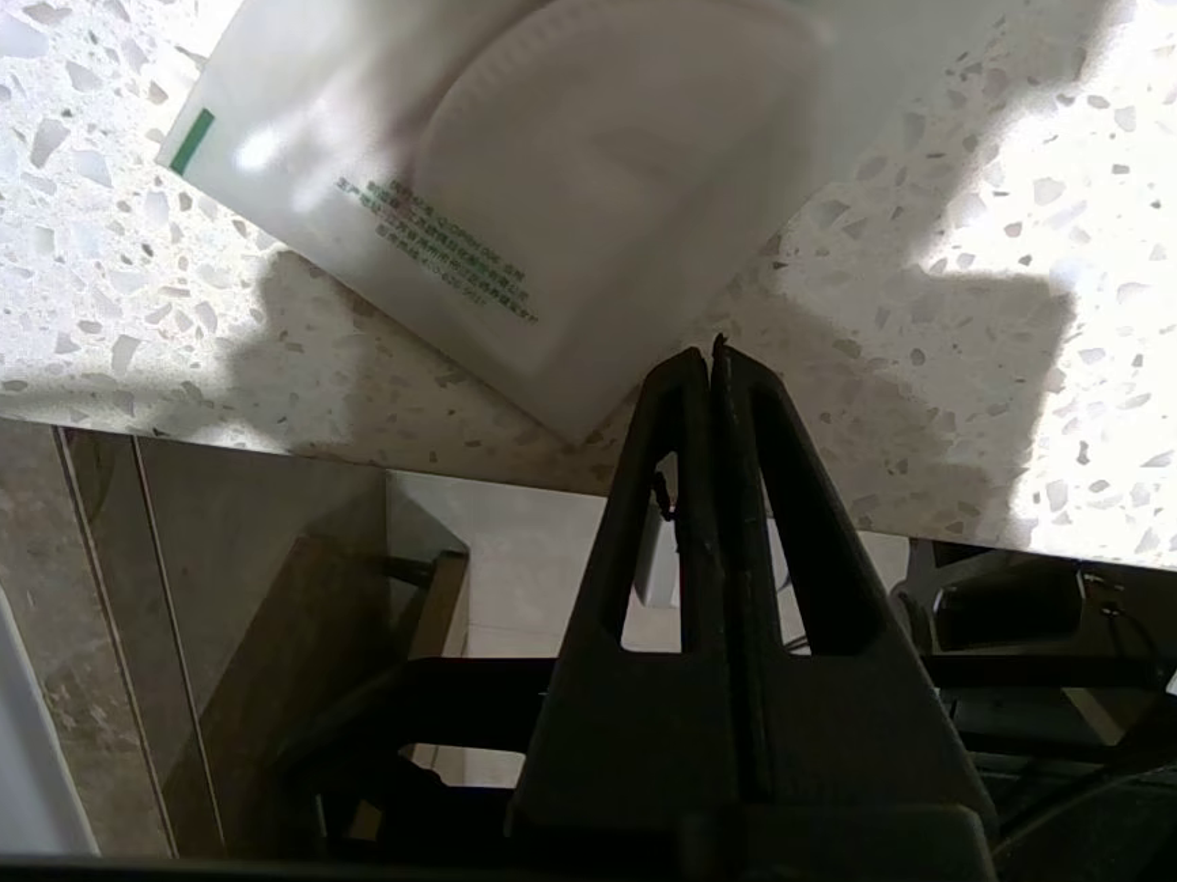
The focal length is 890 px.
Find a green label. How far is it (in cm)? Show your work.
Position in the image: (415, 227)
Edges: (355, 183), (536, 316)
Size in pixels = √((536 − 355)² + (316 − 183)²) = 225 px
Actual size ≈ 2.9 cm
Depth = focal length × actual size / size in pixels = 890 × 2.9 / 225 = 11.5 cm
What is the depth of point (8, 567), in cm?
52.8
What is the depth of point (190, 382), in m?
0.136
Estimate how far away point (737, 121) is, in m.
0.109
